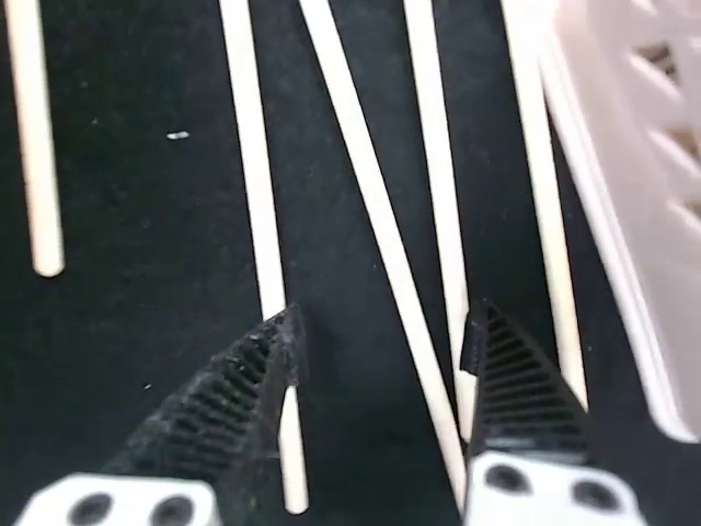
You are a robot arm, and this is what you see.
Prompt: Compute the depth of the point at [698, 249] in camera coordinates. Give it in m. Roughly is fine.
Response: I'd estimate 0.10 m.

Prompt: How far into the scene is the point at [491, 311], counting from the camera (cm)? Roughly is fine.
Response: 11 cm or so.

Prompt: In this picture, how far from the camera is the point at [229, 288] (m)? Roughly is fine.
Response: Around 0.12 m.

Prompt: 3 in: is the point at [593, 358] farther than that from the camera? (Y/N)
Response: Y

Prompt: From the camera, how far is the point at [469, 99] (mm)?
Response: Its depth is about 117 mm.

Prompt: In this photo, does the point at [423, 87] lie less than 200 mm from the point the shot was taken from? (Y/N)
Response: Y

